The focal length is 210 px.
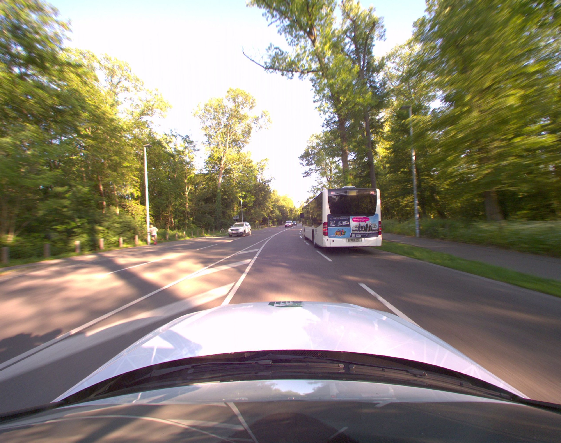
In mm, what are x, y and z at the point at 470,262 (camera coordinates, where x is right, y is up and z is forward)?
(5531, -1187, 6130)

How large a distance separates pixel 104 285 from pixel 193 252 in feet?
20.0

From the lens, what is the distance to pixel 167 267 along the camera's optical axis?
7.81 m

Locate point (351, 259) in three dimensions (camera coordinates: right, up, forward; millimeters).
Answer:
(2794, -1466, 8283)

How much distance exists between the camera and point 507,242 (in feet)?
26.6

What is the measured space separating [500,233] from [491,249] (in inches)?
31.6

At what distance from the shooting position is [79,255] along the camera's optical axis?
1312 centimetres

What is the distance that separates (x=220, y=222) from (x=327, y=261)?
129 feet

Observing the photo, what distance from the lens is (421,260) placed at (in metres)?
7.58

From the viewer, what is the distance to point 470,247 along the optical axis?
8.85 meters

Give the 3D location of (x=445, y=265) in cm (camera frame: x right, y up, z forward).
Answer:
(516, -134, 660)

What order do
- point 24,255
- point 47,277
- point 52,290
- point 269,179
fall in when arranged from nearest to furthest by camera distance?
1. point 52,290
2. point 47,277
3. point 24,255
4. point 269,179

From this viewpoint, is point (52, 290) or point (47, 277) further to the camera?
point (47, 277)

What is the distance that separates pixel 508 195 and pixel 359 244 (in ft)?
50.7

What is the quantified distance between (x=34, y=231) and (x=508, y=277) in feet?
74.6

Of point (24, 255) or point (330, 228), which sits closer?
point (330, 228)

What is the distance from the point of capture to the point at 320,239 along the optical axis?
9965mm

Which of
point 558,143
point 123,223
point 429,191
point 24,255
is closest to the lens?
point 558,143

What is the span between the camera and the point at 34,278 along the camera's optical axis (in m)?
6.75

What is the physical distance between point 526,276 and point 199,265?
9354mm

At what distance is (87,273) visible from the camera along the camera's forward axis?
7.28 meters

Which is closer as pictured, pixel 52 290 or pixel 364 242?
pixel 52 290

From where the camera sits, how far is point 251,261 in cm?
862
